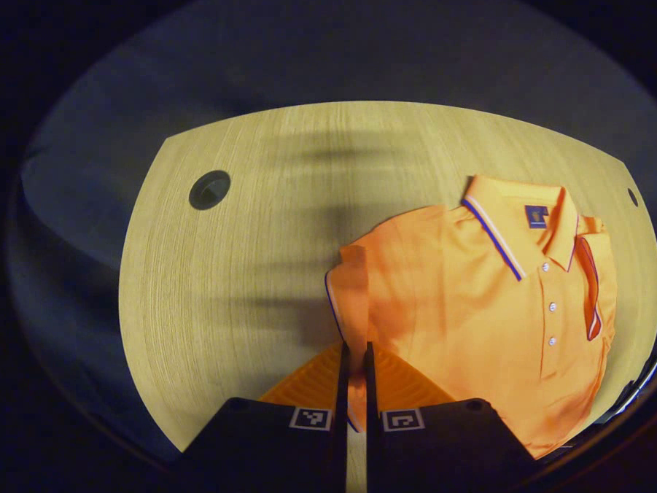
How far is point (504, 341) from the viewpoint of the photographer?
0.153 meters

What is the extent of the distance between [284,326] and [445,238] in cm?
17.2

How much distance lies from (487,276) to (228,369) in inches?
10.32

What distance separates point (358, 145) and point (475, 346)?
272mm

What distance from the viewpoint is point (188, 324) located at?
19.4 cm

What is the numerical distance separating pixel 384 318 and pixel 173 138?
0.454 meters

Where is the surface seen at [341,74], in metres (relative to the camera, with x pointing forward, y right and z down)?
(0.230, 0.008, -0.261)

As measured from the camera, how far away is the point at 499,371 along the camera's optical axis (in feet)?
0.464

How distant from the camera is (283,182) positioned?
0.242 metres

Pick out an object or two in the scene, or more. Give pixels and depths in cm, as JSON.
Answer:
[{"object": "orange polo shirt", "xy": [494, 316], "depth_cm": 16.4}, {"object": "wooden table", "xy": [240, 273], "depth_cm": 21.0}]

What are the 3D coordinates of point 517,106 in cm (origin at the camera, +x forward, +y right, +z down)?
(21.5, 29.6, -26.5)

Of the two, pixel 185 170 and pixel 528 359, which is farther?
pixel 185 170

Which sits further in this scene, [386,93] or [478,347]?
[386,93]

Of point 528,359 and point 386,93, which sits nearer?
point 528,359

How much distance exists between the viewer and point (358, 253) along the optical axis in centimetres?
19.1

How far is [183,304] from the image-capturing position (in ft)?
0.666

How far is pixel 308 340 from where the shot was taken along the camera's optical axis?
182 mm

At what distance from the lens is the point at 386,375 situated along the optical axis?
96 millimetres
